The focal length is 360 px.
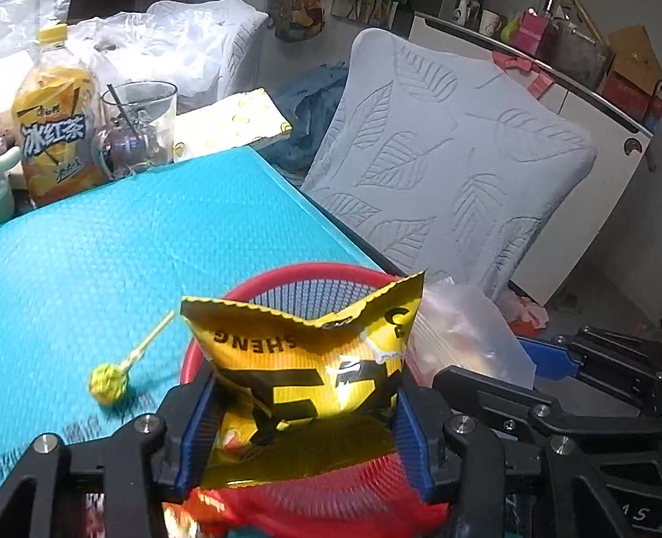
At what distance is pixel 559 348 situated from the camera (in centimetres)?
14.7

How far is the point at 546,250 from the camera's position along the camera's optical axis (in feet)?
4.57

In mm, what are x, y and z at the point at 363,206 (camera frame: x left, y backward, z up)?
(-56, -599, 106)

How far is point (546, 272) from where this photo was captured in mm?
1433

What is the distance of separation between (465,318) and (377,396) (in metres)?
0.08

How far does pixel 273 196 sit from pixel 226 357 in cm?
29.9

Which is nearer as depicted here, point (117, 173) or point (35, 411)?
point (35, 411)

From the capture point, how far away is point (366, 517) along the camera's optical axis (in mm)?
139

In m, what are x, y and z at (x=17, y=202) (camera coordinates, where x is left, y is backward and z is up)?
(0.346, -0.276, 0.074)

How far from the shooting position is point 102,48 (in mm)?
518

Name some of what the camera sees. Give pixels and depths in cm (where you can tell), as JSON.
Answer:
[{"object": "yellow lollipop", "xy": [112, 382], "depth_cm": 17.8}, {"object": "clear bag", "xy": [465, 336]}, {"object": "iced-tea bottle", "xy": [57, 133], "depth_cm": 24.6}, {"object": "red mesh basket", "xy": [303, 278]}, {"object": "blue mat", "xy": [42, 278], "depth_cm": 22.1}, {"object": "yellow-and-black snack bag", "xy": [309, 359], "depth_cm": 9.2}]

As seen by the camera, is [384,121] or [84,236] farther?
[384,121]

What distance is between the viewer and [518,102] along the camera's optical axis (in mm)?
470

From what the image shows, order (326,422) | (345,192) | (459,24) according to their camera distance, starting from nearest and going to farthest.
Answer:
(326,422) → (345,192) → (459,24)

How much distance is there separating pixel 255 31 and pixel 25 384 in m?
0.54

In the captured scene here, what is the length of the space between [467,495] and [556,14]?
198.7cm

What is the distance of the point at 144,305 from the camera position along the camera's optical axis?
24.3cm

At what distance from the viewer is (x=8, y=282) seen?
205 millimetres
